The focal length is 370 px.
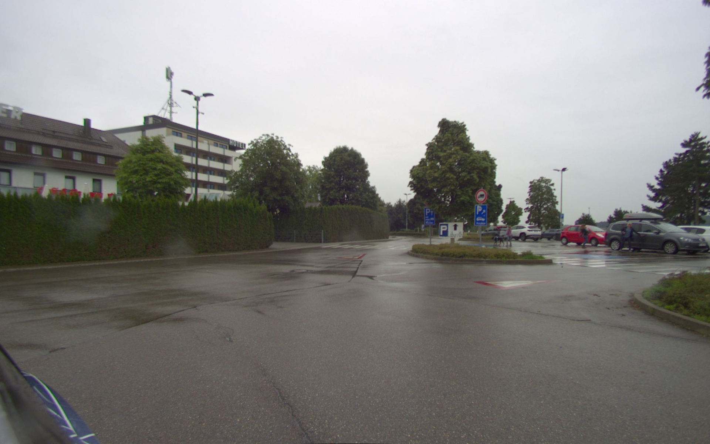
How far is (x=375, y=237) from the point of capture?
129 ft

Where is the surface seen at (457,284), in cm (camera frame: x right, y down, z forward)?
(274, 158, 939)

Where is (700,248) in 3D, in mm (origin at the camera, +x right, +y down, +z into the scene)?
(17405, 1351, 18267)

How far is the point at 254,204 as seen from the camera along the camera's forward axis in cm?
2502

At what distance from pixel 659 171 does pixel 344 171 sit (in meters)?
50.7

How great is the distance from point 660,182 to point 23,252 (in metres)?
75.0

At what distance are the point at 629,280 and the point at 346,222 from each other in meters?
24.4

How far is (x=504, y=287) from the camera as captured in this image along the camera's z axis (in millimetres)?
8835

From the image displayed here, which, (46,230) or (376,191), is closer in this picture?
(46,230)

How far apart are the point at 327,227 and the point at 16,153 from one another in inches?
1141

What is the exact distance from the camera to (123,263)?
1684cm

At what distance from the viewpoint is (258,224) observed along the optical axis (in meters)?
23.1

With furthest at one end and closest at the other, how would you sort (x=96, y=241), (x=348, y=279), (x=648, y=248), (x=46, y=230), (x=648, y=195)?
(x=648, y=195) > (x=648, y=248) > (x=96, y=241) > (x=46, y=230) > (x=348, y=279)

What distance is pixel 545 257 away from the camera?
1513 centimetres

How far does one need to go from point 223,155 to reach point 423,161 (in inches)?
2600

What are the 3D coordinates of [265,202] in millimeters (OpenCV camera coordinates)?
(-6642, -1441, 29249)

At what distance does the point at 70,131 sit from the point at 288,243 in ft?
98.6

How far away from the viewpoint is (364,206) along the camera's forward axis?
4442 cm

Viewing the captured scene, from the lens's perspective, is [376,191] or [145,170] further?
[376,191]

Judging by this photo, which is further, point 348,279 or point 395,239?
point 395,239

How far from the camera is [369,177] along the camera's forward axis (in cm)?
4568

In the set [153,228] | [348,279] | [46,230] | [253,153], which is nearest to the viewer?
[348,279]

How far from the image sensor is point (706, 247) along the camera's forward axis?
722 inches
